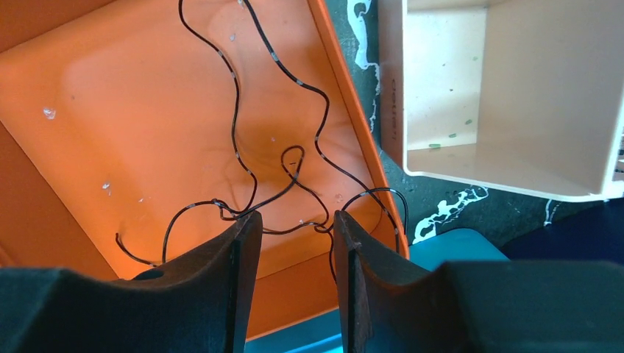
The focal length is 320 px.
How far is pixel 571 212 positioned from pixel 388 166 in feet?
0.46

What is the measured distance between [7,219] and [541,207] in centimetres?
32.0

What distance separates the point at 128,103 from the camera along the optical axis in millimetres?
179

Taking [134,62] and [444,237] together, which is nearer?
[134,62]

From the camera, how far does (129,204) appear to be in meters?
0.20

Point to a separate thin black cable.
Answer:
[233,132]

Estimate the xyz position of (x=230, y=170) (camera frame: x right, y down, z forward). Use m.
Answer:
(-0.050, -0.005, 0.196)

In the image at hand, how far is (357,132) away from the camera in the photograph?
18.5 centimetres

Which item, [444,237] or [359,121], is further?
[444,237]

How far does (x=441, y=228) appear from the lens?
0.22 m

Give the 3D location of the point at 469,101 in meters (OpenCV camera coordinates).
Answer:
(0.095, -0.047, 0.192)

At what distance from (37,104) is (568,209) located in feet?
1.13

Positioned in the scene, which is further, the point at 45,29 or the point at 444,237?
the point at 444,237

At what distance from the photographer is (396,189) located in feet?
0.69

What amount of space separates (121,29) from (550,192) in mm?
215

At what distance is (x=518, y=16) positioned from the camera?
153 millimetres

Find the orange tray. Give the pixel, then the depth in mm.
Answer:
(111,110), 179 mm

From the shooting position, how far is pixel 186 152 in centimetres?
19.0

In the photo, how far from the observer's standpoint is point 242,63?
176mm
